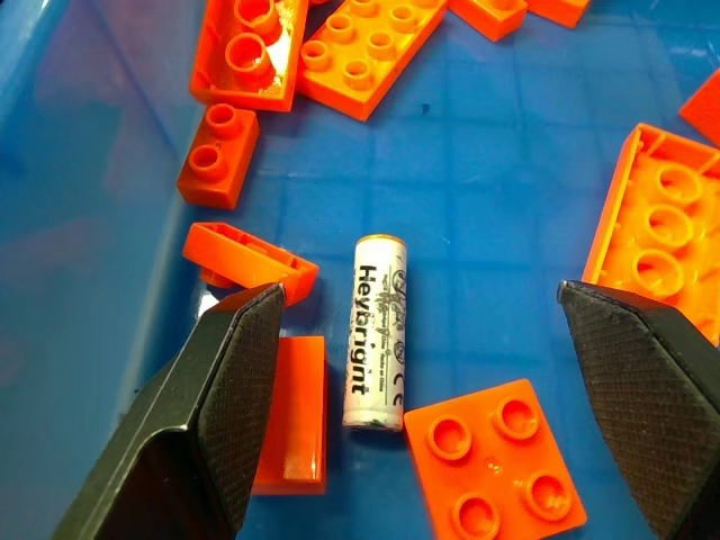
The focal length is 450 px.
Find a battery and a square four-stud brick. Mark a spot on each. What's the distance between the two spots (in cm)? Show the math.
Battery: pixel (376, 330), depth ~ 11.2 cm
Square four-stud brick: pixel (494, 469), depth ~ 9.9 cm
Offset across the image ~ 3.9 cm
Depth offset = 11.2 - 9.9 = 1.3 cm
Straight-line distance = sqrt(offset across the image**2 + depth offset**2) = sqrt(3.9**2 + 1.3**2) = 4.1 cm
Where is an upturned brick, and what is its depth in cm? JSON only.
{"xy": [291, 417], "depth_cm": 10.3}
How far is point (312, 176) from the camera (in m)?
0.144
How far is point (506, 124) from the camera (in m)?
0.157
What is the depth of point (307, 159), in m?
0.147
